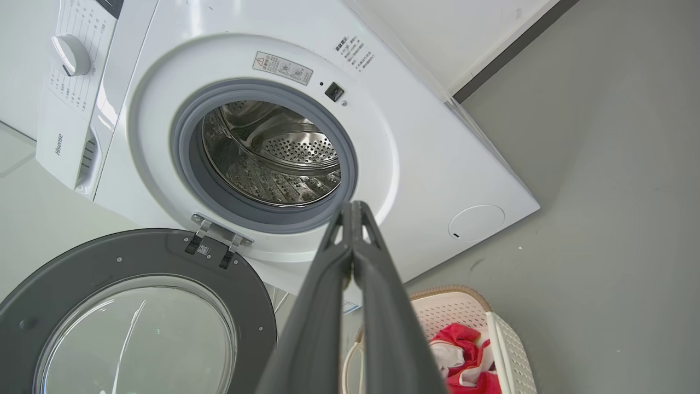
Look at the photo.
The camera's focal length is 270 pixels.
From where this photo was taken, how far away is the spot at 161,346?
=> 47.4 cm
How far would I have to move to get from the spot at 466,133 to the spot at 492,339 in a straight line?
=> 30.5 cm
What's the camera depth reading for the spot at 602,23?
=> 67.4 cm
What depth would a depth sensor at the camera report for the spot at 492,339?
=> 36.3 cm
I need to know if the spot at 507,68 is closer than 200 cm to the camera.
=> yes
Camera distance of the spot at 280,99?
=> 42.0 cm
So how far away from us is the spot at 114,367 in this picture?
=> 43.0 cm
